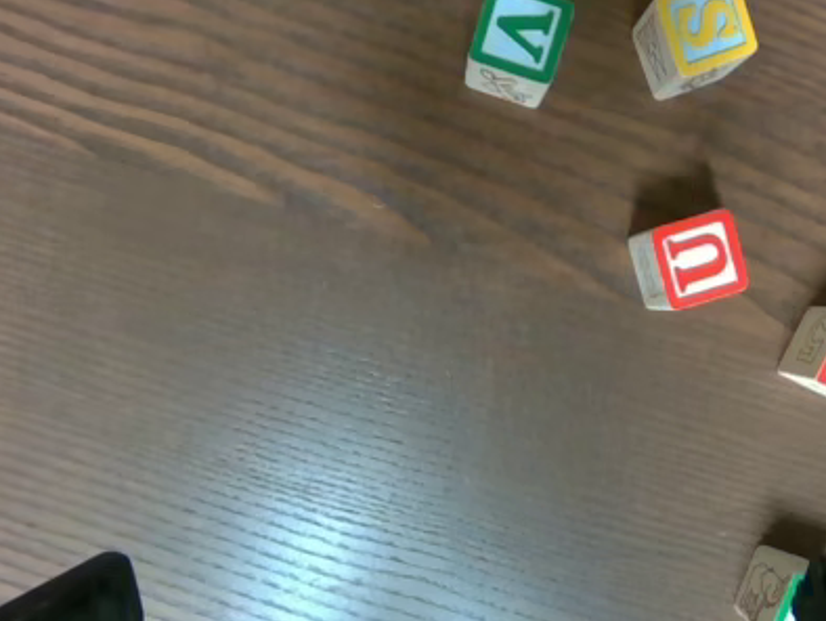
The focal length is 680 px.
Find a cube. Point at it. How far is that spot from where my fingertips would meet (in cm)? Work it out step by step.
Where the fingertips would meet: at (455, 595), depth ≈ 9.5 cm
Cube: at (525, 24), depth ≈ 23.2 cm
Ahead = object depth − fingertip depth = 23.2 − 9.5 = 13.7 cm
Right of the fingertips ≈ 2.2 cm
Down from the fingertips ≈ -14.7 cm
Total distance = √(ahead² + right² + down²) = √(13.7² + 2.2² + (-14.7)²) = 20.2 cm
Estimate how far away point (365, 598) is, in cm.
27.8
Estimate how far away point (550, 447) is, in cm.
27.6
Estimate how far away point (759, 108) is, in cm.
26.7
